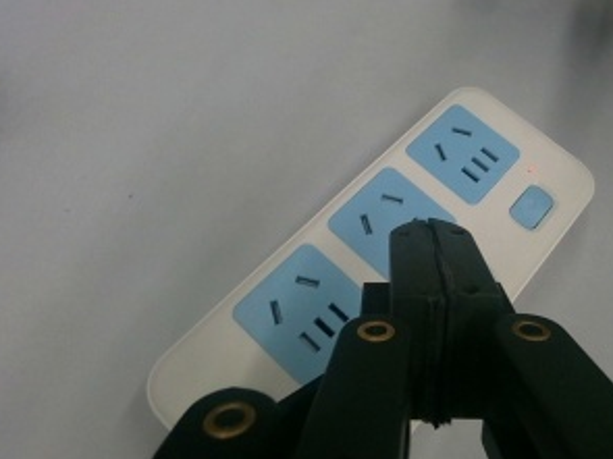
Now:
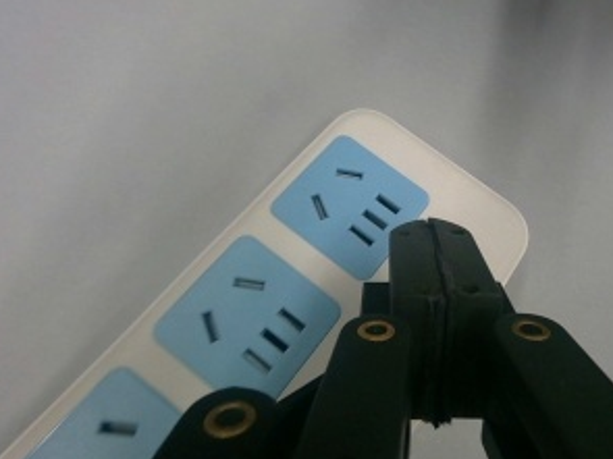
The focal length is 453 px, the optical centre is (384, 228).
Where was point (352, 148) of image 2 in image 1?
[463, 114]
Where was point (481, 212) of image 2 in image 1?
[558, 167]
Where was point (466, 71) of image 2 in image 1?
[543, 70]
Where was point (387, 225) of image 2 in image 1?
[489, 169]
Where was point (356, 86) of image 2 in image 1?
[455, 76]
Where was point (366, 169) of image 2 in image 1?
[474, 129]
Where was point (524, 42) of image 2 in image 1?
[591, 50]
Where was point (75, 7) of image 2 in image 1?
[247, 7]
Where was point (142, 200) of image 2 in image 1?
[297, 148]
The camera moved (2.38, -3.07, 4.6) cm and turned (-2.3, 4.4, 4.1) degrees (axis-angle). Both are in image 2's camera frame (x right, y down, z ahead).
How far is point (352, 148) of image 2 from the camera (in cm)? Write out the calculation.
Same point in image 1: (463, 114)
Lens distortion: small
Corrected for the turn = (463, 114) rotated by (2.3, -4.4, -4.1) degrees = (419, 92)
Shift in x = 419 - 352 = 67 px
Pixels from centre = 419 - 384 = 35 px
Depth = (focal length * move right - pixels from centre * move ahead) / shift = (453 * 2.38 - 35 * 4.6) / 67 = (1078.14 - 161) / 67 = 917.14 / 67 = 13.7 cm
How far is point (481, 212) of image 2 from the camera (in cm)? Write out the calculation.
Same point in image 1: (558, 167)
Lens distortion: small
Corrected for the turn = (558, 167) rotated by (2.3, -4.4, -4.1) degrees = (515, 139)
Shift in y = 139 - 212 = -73 px
Pixels from centre = 139 - 228 = -89 px
Depth = (focal length * move down - pixels from centre * move ahead) / shift = (453 * (-3.07) - (-89) * 4.6) / (-73) = (-1390.71 - (-409.4)) / (-73) = -981.31 / (-73) = 13.4 cm
